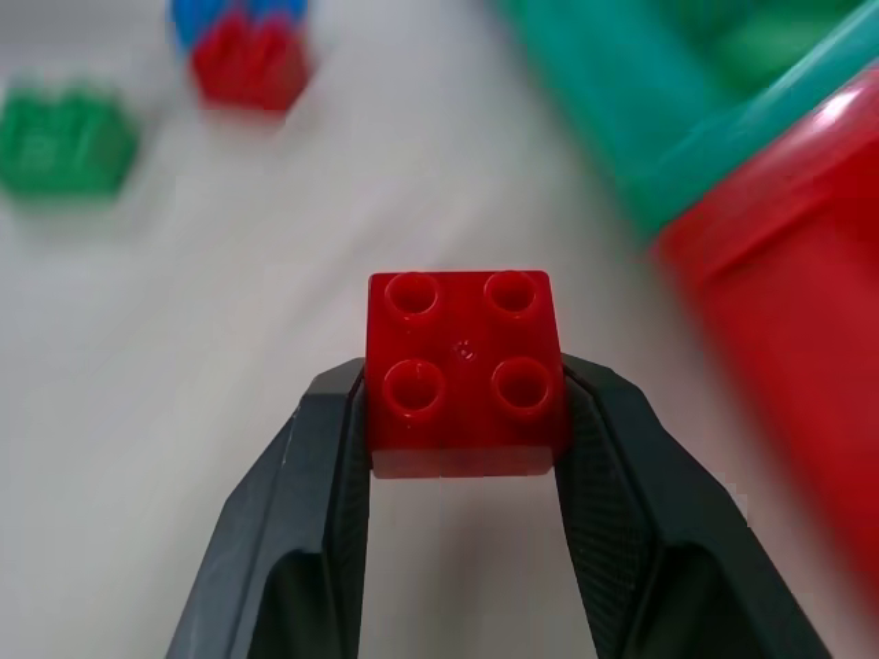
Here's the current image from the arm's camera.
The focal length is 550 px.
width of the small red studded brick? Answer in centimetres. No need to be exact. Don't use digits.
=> Three centimetres
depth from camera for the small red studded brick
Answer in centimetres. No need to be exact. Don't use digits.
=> Eight centimetres
